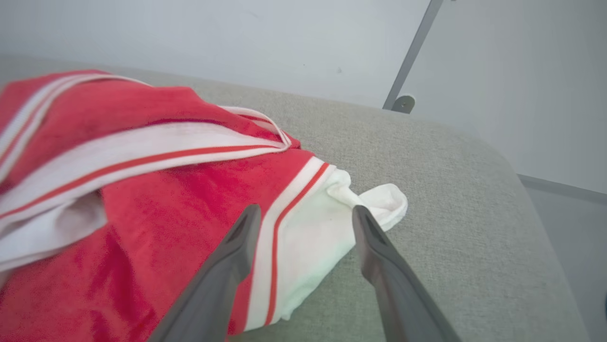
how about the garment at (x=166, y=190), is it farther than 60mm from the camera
yes
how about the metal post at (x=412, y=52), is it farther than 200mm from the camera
yes
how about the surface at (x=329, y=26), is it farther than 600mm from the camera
no
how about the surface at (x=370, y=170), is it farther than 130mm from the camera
yes
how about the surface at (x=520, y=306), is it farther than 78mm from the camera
yes
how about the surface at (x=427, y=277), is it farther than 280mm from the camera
no
